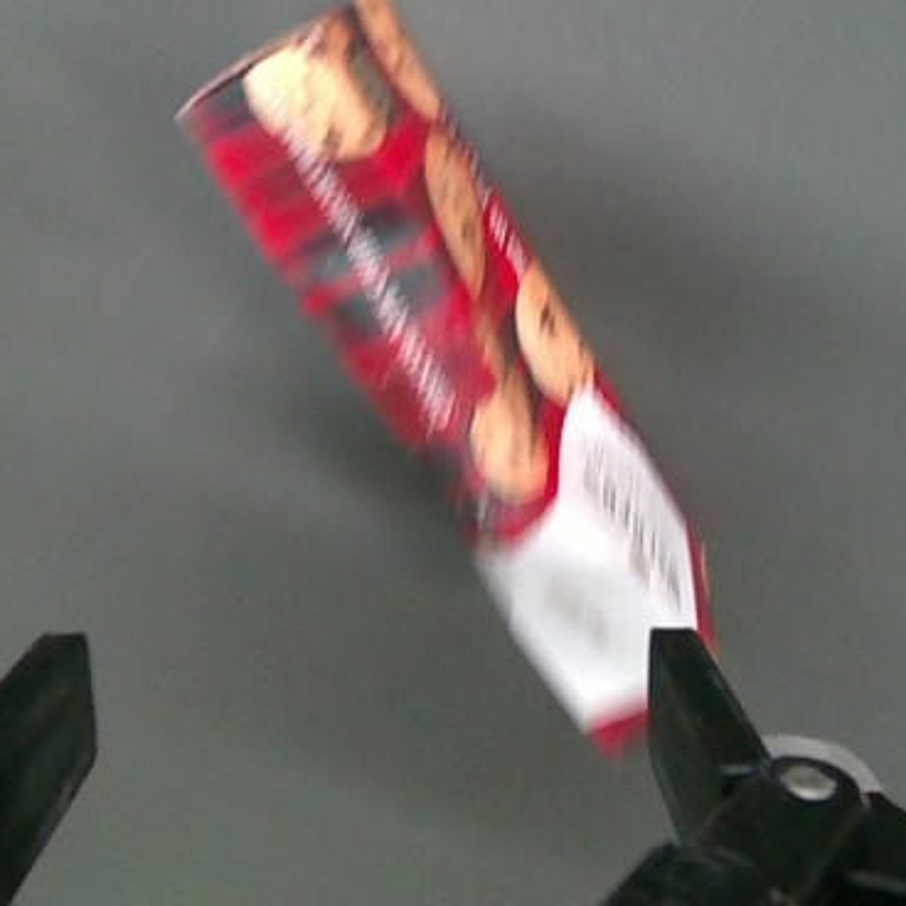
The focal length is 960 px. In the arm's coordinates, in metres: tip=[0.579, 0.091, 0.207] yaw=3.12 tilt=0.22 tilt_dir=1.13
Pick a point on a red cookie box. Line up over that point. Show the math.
Red cookie box: at (451, 390)
Going straight down, the gripper lands at: (415, 403)
Offset right in the image: about 0.010 m
Offset up in the image: about 0.003 m
Image right, in the arm's axes = (cos(yaw), sin(yaw)) = (cos(3.12), sin(3.12)) = (-1.000, 0.022)
Image up, in the arm's axes = (-sin(yaw), cos(yaw)) = (-0.022, -1.000)
Move = offset right * image right + offset up * image up = 0.010 * (-1.000, 0.022) + 0.003 * (-0.022, -1.000) = (-0.010, -0.003) m
New position = tip + move = (0.579, 0.091) + (-0.010, -0.003) = (0.569, 0.088) m
Length of the move = sqrt((-0.010)^2 + (-0.003)^2) = 0.010 m
Lined up to begin with (within 0.02 m)? 0.010 < 0.02, so yes
